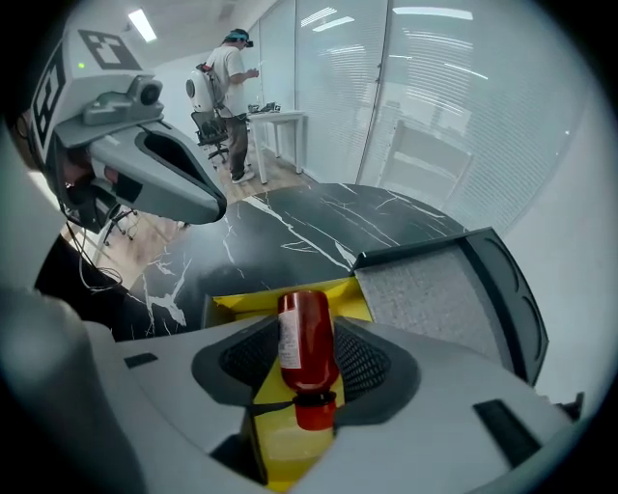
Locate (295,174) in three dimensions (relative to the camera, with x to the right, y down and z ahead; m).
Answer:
(-0.172, -0.965, 1.851)

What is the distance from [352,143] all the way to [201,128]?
2.232 metres

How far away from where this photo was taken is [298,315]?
0.381 feet

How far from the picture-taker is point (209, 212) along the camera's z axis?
0.090 meters

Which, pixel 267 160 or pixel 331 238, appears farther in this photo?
pixel 267 160

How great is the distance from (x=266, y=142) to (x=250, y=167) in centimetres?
89.4

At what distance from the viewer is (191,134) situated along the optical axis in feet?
6.038

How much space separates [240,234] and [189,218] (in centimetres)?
13.2

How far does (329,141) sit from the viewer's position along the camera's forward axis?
1.243 m

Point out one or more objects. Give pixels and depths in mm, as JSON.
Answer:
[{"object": "yellow box", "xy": [241, 305], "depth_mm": 125}]

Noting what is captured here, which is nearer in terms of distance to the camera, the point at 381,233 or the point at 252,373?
the point at 252,373

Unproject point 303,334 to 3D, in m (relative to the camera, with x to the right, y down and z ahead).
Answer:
(-0.004, 0.074, 0.110)

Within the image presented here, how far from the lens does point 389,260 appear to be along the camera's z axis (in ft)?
0.372

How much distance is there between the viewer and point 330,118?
1.079 m

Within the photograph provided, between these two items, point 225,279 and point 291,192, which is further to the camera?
point 291,192

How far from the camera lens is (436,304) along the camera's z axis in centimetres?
9.3

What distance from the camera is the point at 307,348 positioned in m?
0.105

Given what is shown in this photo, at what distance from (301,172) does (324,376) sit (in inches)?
83.45
